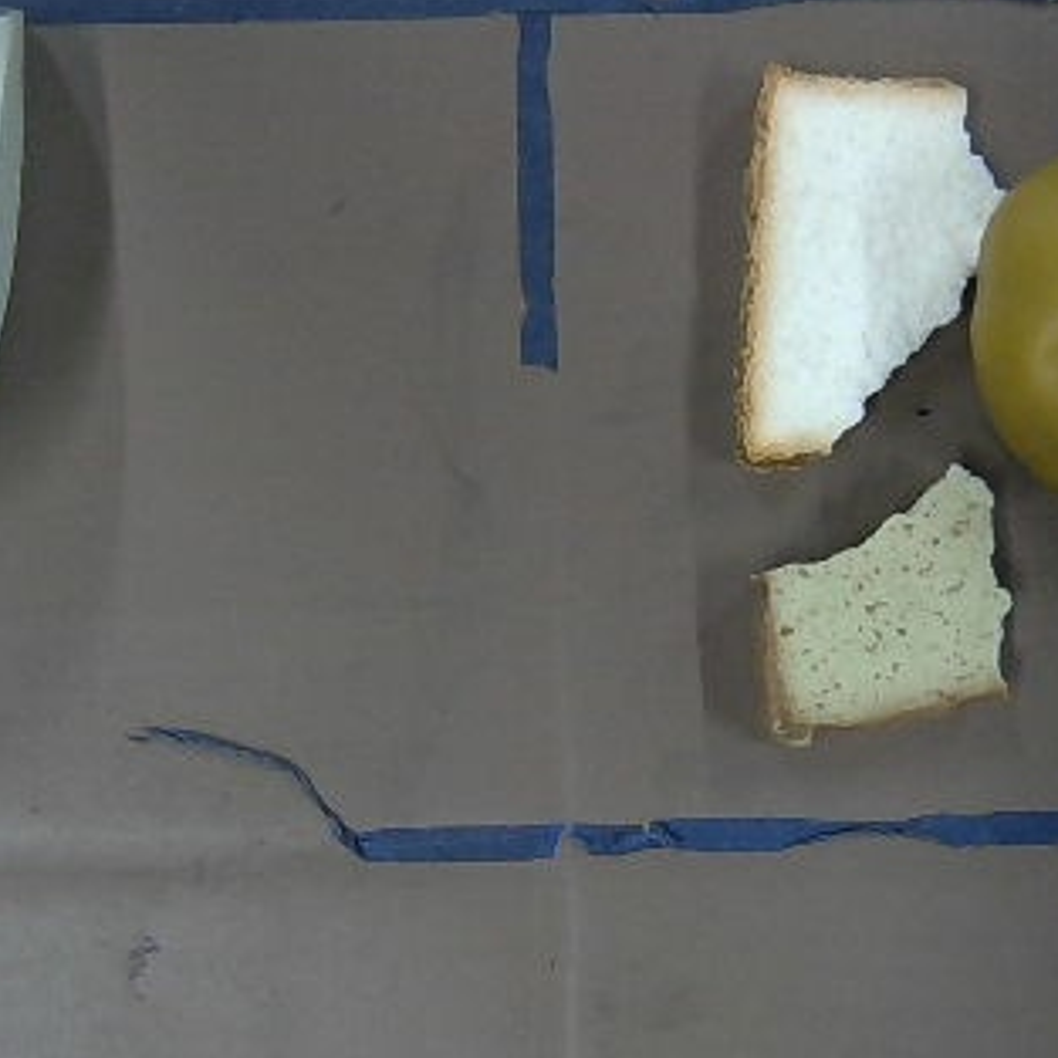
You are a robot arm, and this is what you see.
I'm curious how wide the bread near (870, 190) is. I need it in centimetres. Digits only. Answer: 6.1
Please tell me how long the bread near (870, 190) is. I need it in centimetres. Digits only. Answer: 9.0
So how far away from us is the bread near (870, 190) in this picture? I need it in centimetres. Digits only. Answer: 42.9
